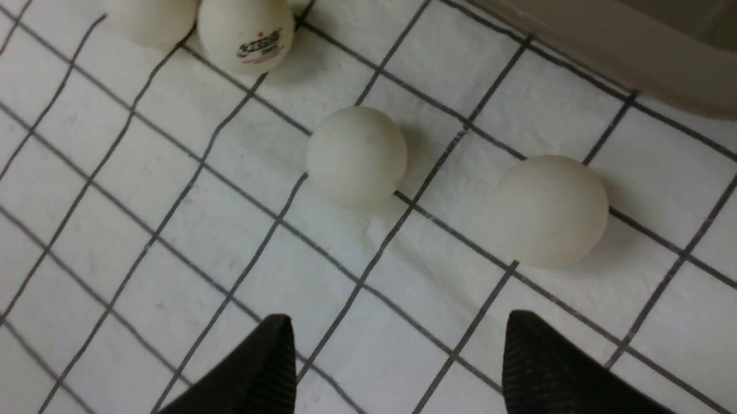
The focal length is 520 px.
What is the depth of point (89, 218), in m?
0.263
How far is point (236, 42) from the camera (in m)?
0.215
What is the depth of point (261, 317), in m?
0.229
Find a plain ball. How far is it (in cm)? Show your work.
Location: (357, 147)
Edges: (352, 207), (361, 107)
Span in pixels = √((361 - 352)² + (207 - 107)²) = 100 px
Real span ≈ 3.9 cm
Distance from the camera = focal length · real span / span in pixels = 520 · 3.9 / 100 = 20.3 cm
